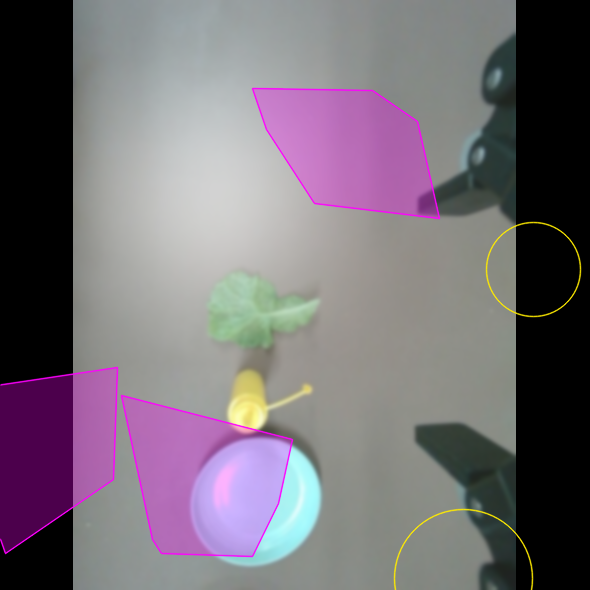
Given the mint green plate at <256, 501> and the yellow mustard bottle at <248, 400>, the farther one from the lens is the mint green plate.
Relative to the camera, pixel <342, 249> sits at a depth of 58.2cm.
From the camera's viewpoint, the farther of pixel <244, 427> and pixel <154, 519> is pixel <154, 519>.
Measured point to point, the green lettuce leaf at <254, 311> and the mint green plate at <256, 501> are 30.6cm apart.
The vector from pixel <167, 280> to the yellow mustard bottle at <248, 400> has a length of 23.7cm.
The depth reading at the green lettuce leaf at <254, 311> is 54.4cm.
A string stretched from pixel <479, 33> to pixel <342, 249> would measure 44.5cm.
